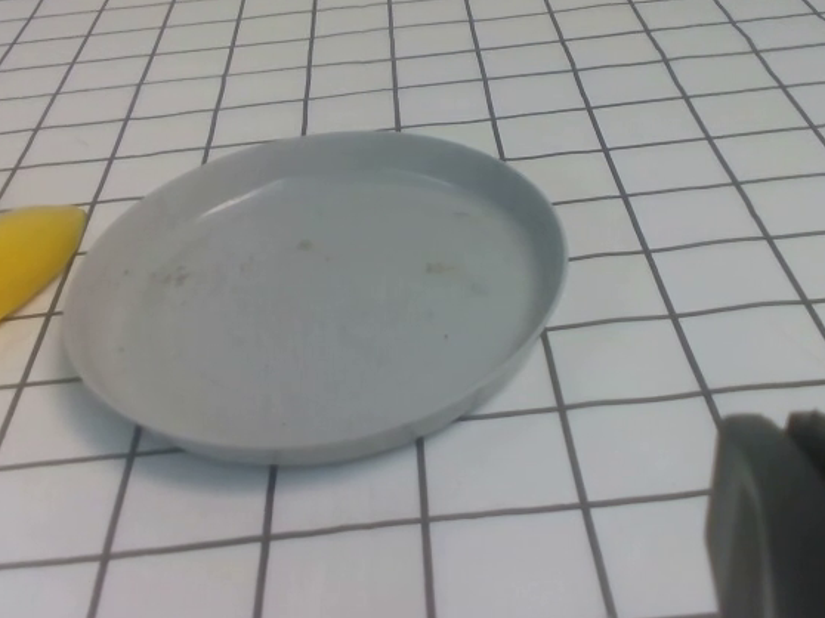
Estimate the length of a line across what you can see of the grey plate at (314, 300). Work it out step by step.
Actual span ≈ 18.9 cm
Edge pixels: (62, 340), (566, 260)
Span in the image = sqrt((566 - 62)^2 + (340 - 260)^2) = 510 px
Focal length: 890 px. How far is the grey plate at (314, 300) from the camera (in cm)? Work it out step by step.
Depth = focal length * actual span / span in the image = 890 * 18.9 / 510 = 33.0 cm
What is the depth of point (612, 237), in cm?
37.5
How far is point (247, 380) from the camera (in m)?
0.325
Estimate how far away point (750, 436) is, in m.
0.108
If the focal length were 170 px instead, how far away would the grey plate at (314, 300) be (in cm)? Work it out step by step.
Depth = focal length * actual span / span in the image = 170 * 18.9 / 510 = 6.3 cm
